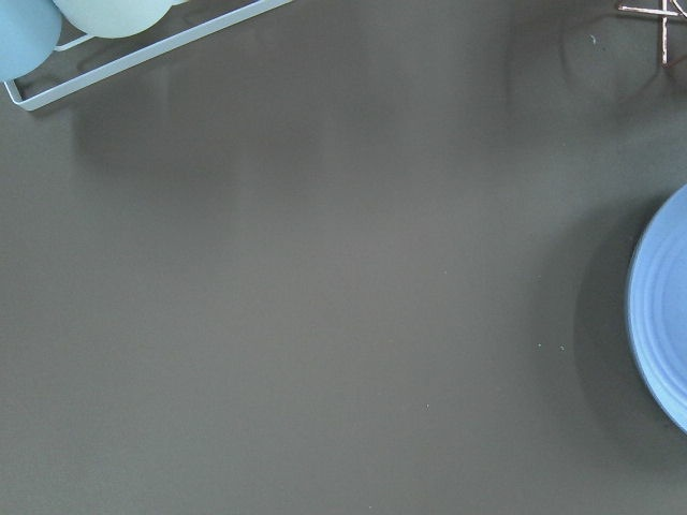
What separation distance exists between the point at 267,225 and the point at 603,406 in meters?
0.287

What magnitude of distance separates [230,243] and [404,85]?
6.93 inches

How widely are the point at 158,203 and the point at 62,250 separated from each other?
76 mm

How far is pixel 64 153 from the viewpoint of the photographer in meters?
0.362

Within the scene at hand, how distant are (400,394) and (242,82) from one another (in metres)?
0.260

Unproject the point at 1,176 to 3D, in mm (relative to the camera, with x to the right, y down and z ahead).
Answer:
(-247, -61, 359)

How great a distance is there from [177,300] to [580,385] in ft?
1.005

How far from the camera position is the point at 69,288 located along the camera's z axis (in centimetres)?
35.9

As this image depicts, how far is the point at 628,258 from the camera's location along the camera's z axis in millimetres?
383

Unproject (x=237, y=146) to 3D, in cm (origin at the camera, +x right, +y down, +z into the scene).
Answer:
(-7.8, -8.4, 36.9)

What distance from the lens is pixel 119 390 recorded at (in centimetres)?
35.8

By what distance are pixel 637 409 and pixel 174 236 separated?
0.371 meters

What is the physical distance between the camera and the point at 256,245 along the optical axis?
1.204 ft

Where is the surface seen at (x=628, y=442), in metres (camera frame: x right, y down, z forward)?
(0.216, 0.138, 0.377)

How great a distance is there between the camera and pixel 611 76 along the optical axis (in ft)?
1.267

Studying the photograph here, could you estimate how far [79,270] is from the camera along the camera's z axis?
0.360 m

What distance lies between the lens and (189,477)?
35.8 centimetres

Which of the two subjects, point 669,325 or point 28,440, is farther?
point 669,325

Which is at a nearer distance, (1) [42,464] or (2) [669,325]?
(1) [42,464]

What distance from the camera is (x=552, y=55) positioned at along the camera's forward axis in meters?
0.384
